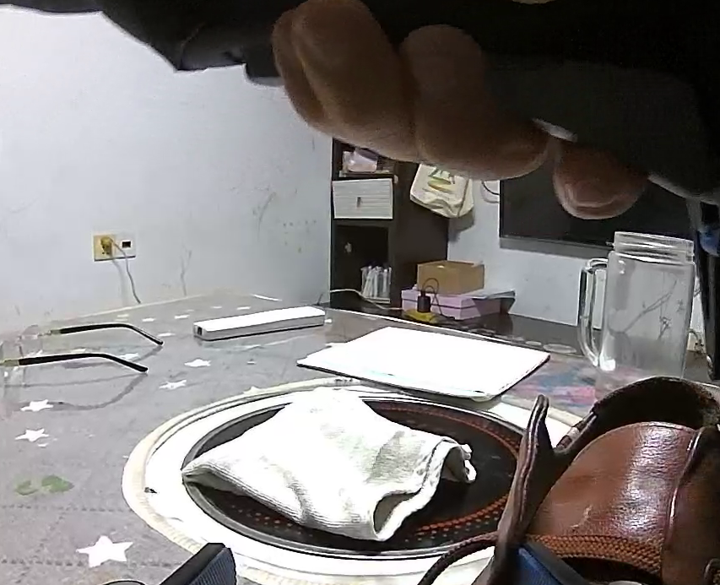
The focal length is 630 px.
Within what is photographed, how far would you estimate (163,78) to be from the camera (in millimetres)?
2159

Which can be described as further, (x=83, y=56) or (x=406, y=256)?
(x=406, y=256)

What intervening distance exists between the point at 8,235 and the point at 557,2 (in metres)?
2.070

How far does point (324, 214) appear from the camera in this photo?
2.850 meters

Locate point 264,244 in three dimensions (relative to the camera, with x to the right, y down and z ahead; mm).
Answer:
(-395, -205, 2612)

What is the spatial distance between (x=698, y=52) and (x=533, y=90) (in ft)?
0.092

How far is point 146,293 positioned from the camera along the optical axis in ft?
7.261

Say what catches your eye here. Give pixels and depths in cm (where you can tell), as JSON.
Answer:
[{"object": "round black plate", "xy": [240, 522], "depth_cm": 29.7}, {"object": "glass mug", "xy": [636, 313]}, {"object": "brown leather shoe", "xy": [629, 481], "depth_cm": 16.3}, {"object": "white cloth", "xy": [332, 473], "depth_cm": 33.6}]

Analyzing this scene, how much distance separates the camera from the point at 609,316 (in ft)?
1.606

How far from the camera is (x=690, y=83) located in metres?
0.085

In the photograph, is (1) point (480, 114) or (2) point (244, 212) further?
(2) point (244, 212)

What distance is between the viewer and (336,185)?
2826 millimetres

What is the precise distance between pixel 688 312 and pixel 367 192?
2312mm

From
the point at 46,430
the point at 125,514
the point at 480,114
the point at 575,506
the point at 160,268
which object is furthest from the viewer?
the point at 160,268

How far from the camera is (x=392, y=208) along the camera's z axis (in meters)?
2.654

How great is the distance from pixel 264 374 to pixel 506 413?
21.3cm

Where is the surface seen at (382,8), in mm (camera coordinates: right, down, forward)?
(3, -48, 100)

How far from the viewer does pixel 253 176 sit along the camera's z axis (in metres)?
2.534
